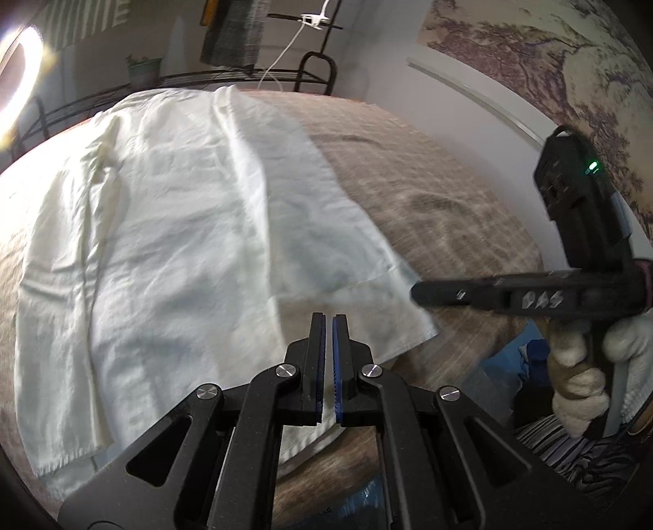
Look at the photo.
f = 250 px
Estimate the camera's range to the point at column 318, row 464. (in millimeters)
114
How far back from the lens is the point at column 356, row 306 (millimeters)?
182
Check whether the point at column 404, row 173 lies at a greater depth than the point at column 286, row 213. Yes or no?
Yes.
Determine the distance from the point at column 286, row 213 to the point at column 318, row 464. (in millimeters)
201
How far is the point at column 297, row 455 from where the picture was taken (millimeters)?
114
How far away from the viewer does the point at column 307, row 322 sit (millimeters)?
167
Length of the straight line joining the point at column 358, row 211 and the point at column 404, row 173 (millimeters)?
171
